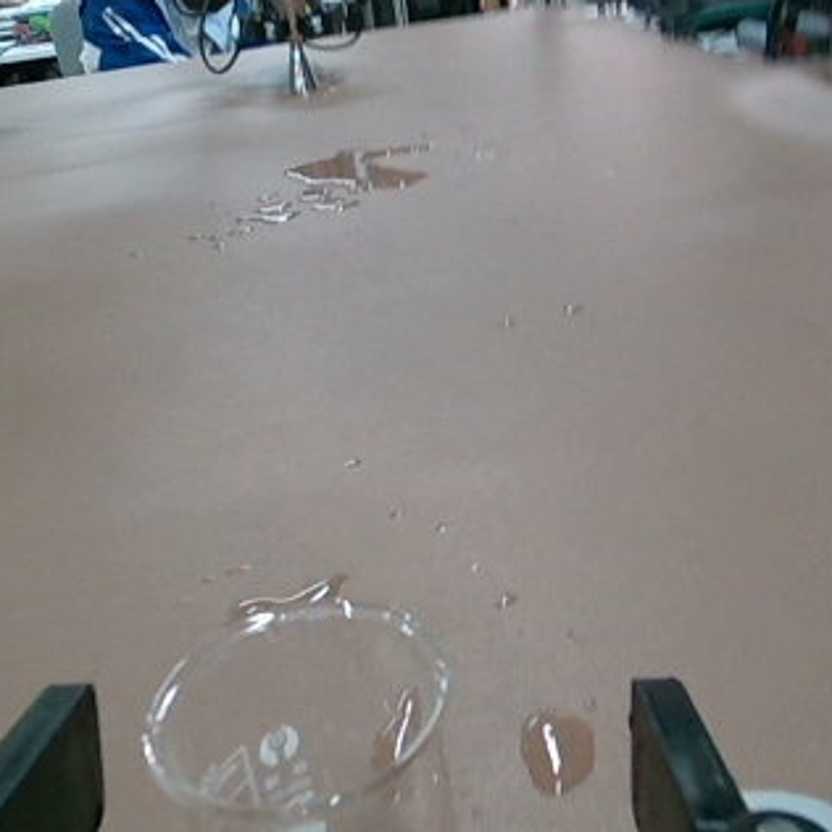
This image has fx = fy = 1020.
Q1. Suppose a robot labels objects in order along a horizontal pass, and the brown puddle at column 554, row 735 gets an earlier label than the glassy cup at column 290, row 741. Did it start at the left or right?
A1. Right

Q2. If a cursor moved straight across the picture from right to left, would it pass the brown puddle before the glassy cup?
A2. Yes

